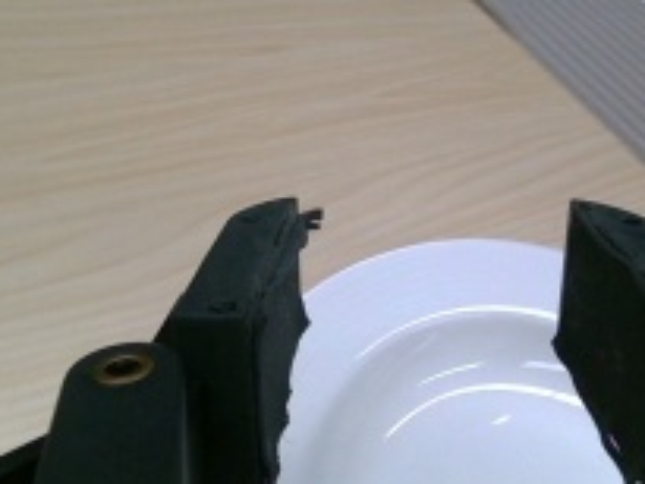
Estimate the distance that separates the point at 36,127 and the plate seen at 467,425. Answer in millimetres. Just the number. 239
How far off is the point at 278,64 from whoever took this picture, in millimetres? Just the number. 392
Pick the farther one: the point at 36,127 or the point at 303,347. point at 36,127
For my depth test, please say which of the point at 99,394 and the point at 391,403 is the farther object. point at 391,403
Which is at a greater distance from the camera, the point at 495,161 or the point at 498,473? point at 495,161
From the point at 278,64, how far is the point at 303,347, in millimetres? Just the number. 221
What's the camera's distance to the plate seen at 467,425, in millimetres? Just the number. 241
